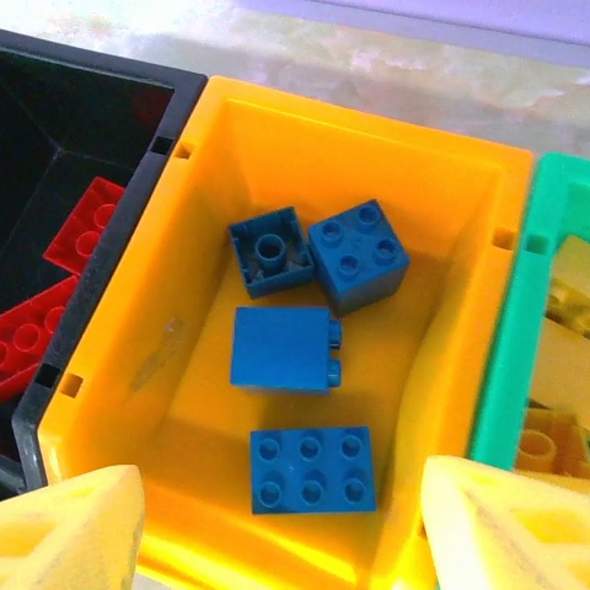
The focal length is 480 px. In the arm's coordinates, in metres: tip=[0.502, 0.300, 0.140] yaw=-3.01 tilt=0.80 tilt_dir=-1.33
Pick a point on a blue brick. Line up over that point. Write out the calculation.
Blue brick: pixel (314, 470)
Spot straight below the gripper: (309, 478)
Error right in the image ≈ 0.001 m
Error up in the image ≈ 0.003 m
Image right, in the arm's axes = (cos(yaw), sin(yaw)) = (cos(-3.01), sin(-3.01)) = (-0.991, -0.131)
Image up, in the arm's axes = (-sin(yaw), cos(yaw)) = (0.131, -0.991)
Move = error right × image right + error up × image up = 0.001 × (-0.991, -0.131) + 0.003 × (0.131, -0.991) = (-0.001, -0.003) m
Goal = tip + move = (0.502, 0.300) + (-0.001, -0.003) = (0.501, 0.297) m
Length of the move = √((-0.001)² + (-0.003)²) = 0.003 m
Lined up before the move (within 0.02 m)? 0.003 < 0.02, so yes
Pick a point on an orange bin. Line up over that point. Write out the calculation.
Orange bin: pixel (144, 396)
Spot straight below the gripper: (309, 478)
Error right in the image ≈ -0.063 m
Error up in the image ≈ 0.032 m
Image right, in the arm's axes = (cos(yaw), sin(yaw)) = (cos(-3.01), sin(-3.01)) = (-0.991, -0.131)
Image up, in the arm's axes = (-sin(yaw), cos(yaw)) = (0.131, -0.991)
Move = error right × image right + error up × image up = -0.063 × (-0.991, -0.131) + 0.032 × (0.131, -0.991) = (0.067, -0.023) m
Goal = tip + move = (0.502, 0.300) + (0.067, -0.023) = (0.569, 0.277) m
Length of the move = √(0.067² + (-0.023)²) = 0.071 m
Lined up before the move (within 0.02 m)? 0.071 ≥ 0.02, so no
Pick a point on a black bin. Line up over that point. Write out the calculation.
Black bin: pixel (0, 135)
Spot straight below the gripper: (309, 478)
Error right in the image ≈ -0.142 m
Error up in the image ≈ 0.158 m
Image right, in the arm's axes = (cos(yaw), sin(yaw)) = (cos(-3.01), sin(-3.01)) = (-0.991, -0.131)
Image up, in the arm's axes = (-sin(yaw), cos(yaw)) = (0.131, -0.991)
Move = error right × image right + error up × image up = -0.142 × (-0.991, -0.131) + 0.158 × (0.131, -0.991) = (0.161, -0.138) m
Goal = tip + move = (0.502, 0.300) + (0.161, -0.138) = (0.663, 0.162) m
Length of the move = √(0.161² + (-0.138)²) = 0.212 m
Lined up before the move (within 0.02 m)? 0.212 ≥ 0.02, so no
